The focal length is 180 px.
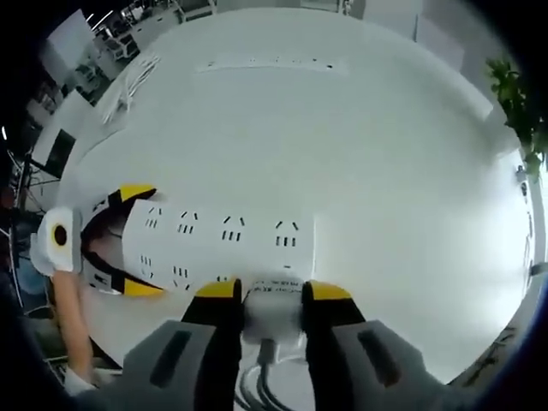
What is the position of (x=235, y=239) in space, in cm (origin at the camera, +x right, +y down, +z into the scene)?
(-3.2, 3.0, 14.7)

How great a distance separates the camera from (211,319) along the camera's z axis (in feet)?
0.20

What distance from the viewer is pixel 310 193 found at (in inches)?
7.18

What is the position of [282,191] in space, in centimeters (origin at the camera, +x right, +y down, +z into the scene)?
(0.9, -1.3, 18.5)

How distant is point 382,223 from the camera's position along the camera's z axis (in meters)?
0.17

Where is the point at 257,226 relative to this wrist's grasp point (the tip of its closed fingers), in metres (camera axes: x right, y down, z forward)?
(-0.025, -0.036, 0.023)

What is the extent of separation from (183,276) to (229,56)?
393 millimetres

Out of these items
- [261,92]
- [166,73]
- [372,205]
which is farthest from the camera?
[166,73]

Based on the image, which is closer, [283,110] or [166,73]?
[283,110]

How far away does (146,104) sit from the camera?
250mm

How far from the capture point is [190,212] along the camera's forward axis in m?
0.16

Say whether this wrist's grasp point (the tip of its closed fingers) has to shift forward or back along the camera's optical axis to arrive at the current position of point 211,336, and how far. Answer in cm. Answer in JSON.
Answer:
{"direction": "back", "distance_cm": 7.6}

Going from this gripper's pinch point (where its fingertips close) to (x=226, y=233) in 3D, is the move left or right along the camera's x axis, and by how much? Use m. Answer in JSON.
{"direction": "left", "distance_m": 0.051}

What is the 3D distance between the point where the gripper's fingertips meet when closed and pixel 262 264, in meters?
0.02

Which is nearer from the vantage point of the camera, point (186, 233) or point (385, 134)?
point (186, 233)

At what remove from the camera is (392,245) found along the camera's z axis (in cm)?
16.2

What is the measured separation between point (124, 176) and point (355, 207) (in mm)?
320

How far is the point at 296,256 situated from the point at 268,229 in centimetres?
3.2

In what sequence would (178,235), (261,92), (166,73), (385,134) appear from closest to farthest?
(178,235) < (385,134) < (261,92) < (166,73)

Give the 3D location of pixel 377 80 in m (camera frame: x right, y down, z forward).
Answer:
(0.190, -0.226, 0.233)

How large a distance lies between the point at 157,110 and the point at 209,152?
16.7 centimetres

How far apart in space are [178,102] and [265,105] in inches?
6.10

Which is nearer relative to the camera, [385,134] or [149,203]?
[149,203]

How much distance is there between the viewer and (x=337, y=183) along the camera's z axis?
0.18 meters

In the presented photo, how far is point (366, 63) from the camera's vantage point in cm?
25.1

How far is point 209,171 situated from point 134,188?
9.9 centimetres

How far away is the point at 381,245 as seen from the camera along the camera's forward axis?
163 millimetres
